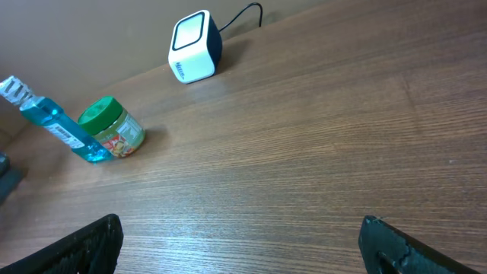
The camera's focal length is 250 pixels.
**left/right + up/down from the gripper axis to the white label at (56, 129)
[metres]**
0.297 metres to the left, 0.081 metres down

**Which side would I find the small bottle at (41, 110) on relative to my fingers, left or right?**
Left

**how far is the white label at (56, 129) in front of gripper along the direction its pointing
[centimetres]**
28.6 centimetres

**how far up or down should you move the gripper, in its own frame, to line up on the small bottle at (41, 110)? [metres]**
0.045 metres down

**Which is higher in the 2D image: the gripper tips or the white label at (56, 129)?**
The white label at (56, 129)

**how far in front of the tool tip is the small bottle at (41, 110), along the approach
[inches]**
10.8 inches

